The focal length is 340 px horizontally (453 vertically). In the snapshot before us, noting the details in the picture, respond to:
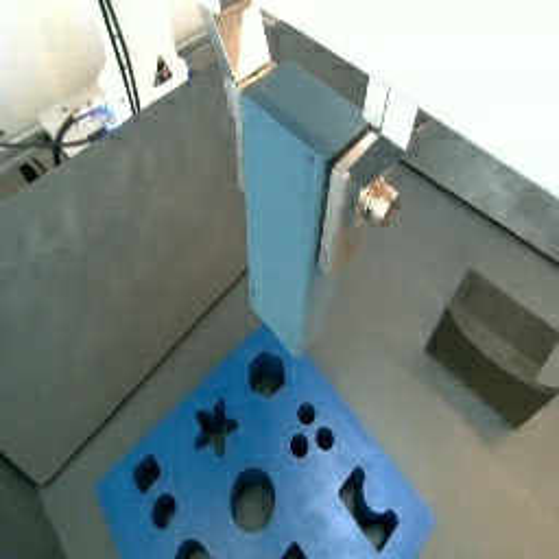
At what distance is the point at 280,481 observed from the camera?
32.4cm

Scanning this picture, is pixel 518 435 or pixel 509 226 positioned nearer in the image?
pixel 518 435

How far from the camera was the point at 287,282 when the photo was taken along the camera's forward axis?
159mm

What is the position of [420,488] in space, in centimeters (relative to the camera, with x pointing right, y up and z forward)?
(15.9, -16.7, 36.7)

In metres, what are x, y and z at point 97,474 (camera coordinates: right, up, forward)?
(-0.195, -0.160, 0.375)

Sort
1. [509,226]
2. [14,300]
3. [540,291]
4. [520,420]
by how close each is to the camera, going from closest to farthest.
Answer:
[14,300], [520,420], [540,291], [509,226]

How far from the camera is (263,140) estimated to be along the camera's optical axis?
0.13 meters

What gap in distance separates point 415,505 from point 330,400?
0.10 m

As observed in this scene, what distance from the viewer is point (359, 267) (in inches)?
20.13

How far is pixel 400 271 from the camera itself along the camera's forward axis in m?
0.51

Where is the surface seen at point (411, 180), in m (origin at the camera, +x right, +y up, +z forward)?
(0.246, 0.135, 0.603)

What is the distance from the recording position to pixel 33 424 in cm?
35.9

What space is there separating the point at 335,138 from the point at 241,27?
0.04 m

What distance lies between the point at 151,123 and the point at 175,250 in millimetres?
121

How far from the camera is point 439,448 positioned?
38.6 cm

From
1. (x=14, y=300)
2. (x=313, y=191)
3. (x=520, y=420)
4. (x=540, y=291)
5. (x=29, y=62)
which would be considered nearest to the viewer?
(x=313, y=191)

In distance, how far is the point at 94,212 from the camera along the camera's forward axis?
0.39m

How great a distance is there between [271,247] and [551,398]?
35.3 centimetres

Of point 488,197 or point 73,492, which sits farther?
point 488,197

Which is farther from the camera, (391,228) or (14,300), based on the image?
(391,228)

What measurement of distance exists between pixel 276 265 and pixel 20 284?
1.068 feet

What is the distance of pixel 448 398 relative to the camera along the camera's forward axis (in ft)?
1.36

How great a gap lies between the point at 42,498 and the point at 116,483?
110 mm
